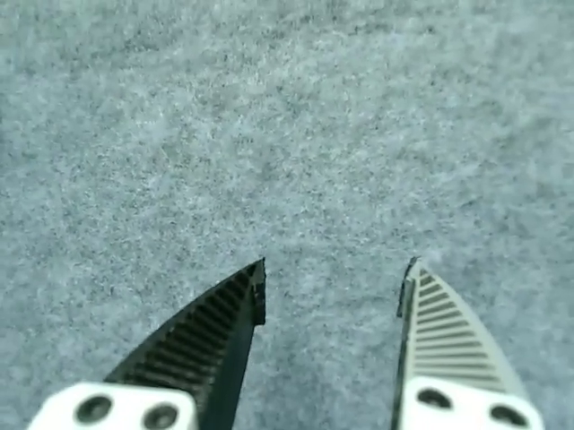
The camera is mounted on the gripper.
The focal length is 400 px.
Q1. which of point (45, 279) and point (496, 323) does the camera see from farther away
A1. Looks like point (45, 279).

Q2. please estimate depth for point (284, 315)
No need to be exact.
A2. Somewhere near 14 centimeters.

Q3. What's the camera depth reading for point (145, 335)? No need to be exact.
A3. The camera is 15 centimeters from point (145, 335).

